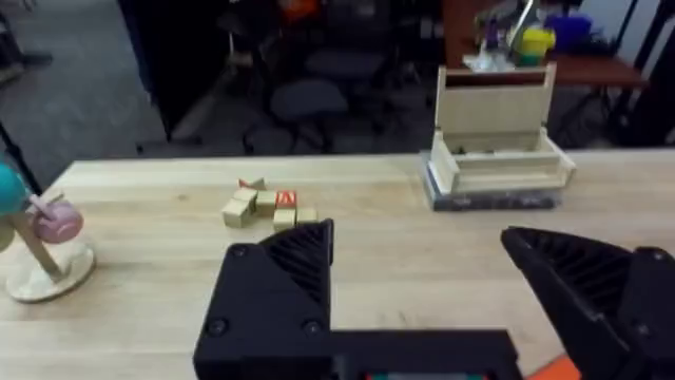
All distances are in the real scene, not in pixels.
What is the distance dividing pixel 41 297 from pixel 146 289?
0.124 metres

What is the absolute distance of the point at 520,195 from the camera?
588 mm

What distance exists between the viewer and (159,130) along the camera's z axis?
267.8cm

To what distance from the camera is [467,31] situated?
1.705m

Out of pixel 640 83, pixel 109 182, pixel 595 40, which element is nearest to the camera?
pixel 109 182

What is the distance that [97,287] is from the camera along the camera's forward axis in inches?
19.52

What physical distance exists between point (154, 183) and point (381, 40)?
7.986 feet

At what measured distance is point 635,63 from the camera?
234.4 centimetres

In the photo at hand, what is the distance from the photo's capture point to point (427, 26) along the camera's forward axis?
3.109 metres

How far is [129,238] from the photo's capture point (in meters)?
0.569

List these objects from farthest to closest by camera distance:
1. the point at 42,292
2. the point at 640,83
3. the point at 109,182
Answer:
the point at 640,83 > the point at 109,182 > the point at 42,292

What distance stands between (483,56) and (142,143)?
81.55 inches

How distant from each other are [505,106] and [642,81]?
1.081m

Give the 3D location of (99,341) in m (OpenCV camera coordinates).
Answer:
(-0.265, 0.166, 0.435)

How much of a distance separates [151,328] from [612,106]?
120.64 inches

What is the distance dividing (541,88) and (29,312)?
77.4cm

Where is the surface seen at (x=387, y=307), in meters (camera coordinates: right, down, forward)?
(0.064, 0.137, 0.464)

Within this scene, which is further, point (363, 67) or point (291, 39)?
point (291, 39)

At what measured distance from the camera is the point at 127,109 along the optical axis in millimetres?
2958

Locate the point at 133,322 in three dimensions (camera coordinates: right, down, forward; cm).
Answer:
(-23.7, 15.1, 45.3)

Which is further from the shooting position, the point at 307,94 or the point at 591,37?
the point at 307,94

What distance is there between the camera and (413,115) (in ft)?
9.037

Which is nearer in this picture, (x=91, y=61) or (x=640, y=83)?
(x=640, y=83)
